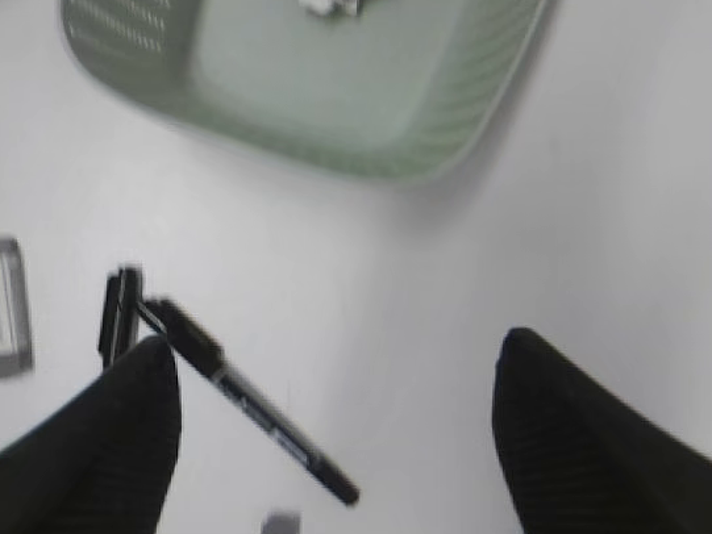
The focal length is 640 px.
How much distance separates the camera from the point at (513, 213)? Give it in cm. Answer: The distance between the lens and the point at (513, 213) is 30.5 centimetres.
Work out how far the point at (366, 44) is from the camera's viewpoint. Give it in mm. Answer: The estimated depth of the point at (366, 44) from the camera is 292 millimetres.
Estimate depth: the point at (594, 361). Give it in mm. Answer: From the lens, the point at (594, 361) is about 316 millimetres away.
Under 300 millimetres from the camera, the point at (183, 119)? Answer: yes
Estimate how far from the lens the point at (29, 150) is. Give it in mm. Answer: Looking through the camera, the point at (29, 150) is about 289 millimetres away.
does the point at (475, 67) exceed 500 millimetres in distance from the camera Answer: no
